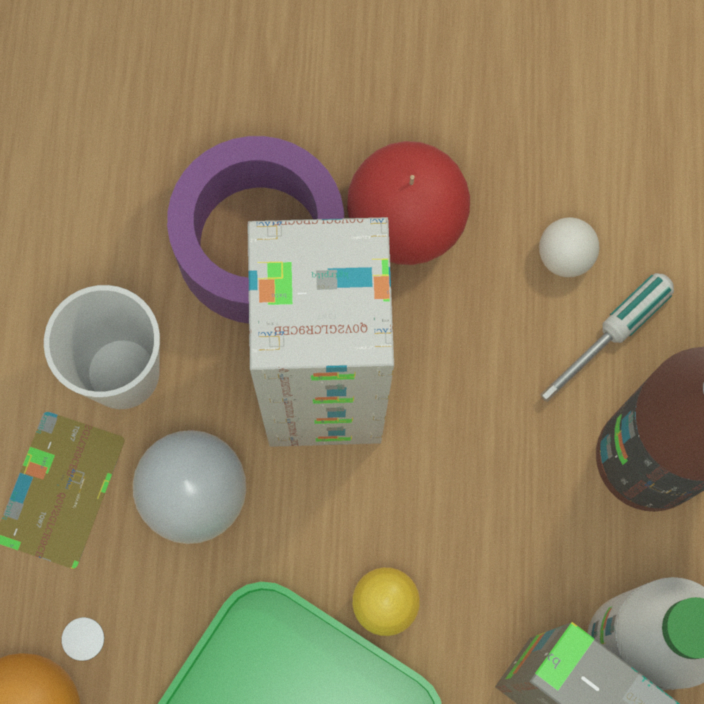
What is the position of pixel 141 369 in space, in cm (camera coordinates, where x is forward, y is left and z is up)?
(89.7, 13.2, -1.1)

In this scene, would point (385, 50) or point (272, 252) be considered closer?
point (272, 252)

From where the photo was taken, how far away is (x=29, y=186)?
930 mm

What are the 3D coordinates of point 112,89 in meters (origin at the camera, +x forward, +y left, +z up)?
(0.947, 0.158, 0.173)

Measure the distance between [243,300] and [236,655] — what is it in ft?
0.697

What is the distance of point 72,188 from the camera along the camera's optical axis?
3.051ft

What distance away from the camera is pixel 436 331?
909 millimetres

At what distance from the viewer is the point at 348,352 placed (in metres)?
0.690

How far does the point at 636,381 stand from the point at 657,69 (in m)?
0.214

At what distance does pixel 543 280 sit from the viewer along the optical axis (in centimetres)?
91.8

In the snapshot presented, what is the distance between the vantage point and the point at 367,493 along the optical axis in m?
0.884

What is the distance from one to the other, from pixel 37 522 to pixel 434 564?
0.243 metres

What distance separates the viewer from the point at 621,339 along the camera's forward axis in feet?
2.938

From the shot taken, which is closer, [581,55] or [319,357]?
[319,357]

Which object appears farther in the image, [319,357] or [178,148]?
[178,148]

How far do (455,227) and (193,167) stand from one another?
0.165 meters

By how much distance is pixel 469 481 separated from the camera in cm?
88.6

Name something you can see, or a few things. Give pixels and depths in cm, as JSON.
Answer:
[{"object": "screwdriver", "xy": [620, 324], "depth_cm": 89.3}]
